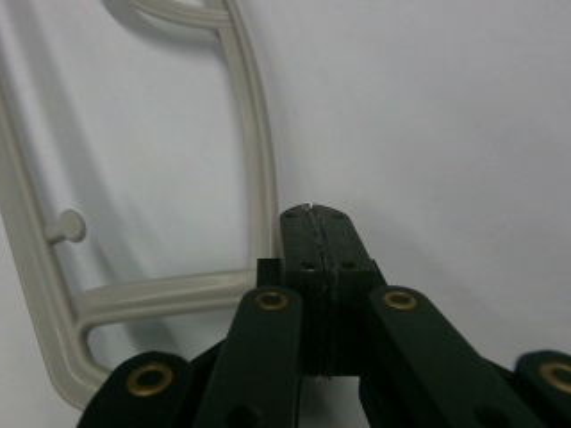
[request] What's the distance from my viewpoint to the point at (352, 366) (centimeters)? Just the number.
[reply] 8.1
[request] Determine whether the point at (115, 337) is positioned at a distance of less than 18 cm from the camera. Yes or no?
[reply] yes
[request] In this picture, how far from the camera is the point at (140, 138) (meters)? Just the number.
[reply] 0.142
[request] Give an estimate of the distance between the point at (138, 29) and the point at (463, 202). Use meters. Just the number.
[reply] 0.146
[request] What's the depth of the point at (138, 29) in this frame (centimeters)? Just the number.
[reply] 16.2
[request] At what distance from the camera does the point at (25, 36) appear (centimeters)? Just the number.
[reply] 16.5
